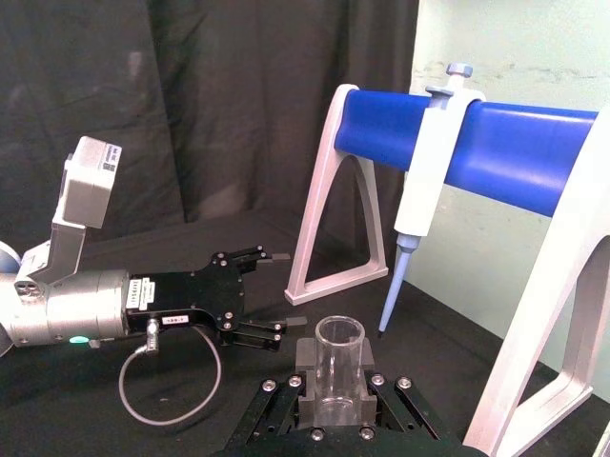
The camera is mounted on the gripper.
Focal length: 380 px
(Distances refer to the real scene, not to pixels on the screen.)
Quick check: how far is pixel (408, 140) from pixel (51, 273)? 12.1 inches
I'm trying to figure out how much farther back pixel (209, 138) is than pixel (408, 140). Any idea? 14.4 inches
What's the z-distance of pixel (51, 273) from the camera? 10.2 inches
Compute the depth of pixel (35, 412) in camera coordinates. 13.7 inches
